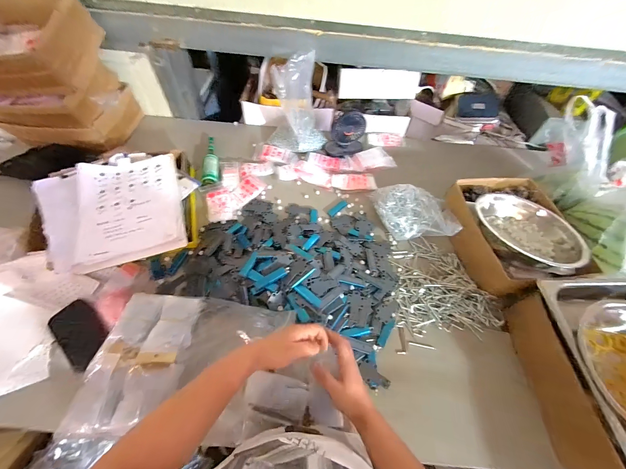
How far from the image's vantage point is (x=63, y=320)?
59.5cm

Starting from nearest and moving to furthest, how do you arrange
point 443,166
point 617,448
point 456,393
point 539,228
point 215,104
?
point 617,448 < point 456,393 < point 539,228 < point 443,166 < point 215,104

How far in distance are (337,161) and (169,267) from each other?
2.054 ft

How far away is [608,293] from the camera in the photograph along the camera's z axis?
59.9cm

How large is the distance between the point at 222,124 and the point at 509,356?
1144 millimetres

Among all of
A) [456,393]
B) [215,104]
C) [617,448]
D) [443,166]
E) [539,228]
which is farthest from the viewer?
[215,104]

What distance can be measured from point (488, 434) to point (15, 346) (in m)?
1.015

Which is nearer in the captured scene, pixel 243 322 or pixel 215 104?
pixel 243 322

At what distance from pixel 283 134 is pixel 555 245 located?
85.1 cm

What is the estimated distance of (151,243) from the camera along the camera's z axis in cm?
59.9

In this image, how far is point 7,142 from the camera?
2.989ft

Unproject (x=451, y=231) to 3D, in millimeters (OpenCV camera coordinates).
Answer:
(362, -9, 688)

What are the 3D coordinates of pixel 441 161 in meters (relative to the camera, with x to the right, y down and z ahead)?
(0.490, -0.279, 1.006)

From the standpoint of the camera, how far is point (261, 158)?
91.4cm

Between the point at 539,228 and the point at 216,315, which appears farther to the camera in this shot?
the point at 539,228

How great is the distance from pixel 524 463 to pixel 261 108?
45.97 inches

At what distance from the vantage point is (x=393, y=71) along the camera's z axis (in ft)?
3.107

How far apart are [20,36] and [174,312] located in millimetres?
960

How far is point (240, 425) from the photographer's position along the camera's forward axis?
47.4 cm

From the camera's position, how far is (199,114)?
1069 mm

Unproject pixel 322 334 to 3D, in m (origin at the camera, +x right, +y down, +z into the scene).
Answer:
(0.016, 0.172, 0.451)

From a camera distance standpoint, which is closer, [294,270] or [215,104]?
[294,270]

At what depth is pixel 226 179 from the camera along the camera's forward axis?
852mm
